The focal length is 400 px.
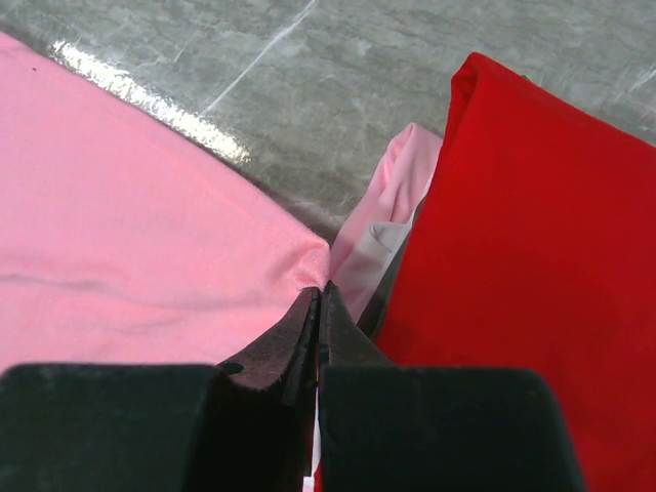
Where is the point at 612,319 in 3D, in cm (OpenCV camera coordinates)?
(11.9, 3.2, 17.1)

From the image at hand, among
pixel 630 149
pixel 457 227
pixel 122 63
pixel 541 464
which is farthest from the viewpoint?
pixel 122 63

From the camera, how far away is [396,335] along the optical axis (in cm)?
15.5

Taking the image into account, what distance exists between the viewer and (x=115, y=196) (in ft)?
0.738

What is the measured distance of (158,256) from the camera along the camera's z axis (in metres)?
0.226

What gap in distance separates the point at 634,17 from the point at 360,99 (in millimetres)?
160

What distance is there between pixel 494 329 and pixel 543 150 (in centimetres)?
7.7

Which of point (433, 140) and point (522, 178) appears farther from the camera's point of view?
point (433, 140)

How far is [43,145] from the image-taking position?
0.725 ft

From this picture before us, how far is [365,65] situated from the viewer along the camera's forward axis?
221 mm

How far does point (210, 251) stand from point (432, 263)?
4.98 inches

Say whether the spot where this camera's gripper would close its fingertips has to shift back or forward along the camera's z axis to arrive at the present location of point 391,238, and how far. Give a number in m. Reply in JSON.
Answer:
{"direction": "forward", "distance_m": 0.052}

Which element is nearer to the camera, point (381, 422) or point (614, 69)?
point (381, 422)

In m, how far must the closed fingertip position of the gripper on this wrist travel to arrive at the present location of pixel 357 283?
0.055

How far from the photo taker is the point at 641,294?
0.175 m

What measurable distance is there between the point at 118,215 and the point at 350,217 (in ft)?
0.428

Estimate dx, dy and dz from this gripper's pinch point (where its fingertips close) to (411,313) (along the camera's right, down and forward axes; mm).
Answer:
(34, 8, 6)

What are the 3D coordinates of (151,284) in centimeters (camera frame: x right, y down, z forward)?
(-10.5, 2.3, 22.7)

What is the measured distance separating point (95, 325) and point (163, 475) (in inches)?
9.48

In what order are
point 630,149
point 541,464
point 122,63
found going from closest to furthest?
point 541,464, point 630,149, point 122,63

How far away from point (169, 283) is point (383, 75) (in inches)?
6.56

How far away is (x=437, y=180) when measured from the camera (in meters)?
0.162

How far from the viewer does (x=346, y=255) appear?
0.673 ft

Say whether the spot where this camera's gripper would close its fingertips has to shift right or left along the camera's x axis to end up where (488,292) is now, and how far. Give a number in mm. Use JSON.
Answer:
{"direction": "right", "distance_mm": 66}

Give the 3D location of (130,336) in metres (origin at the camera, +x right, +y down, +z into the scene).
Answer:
(-0.120, 0.054, 0.233)

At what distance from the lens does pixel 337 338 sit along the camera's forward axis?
93 mm

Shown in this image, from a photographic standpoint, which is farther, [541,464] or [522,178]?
[522,178]
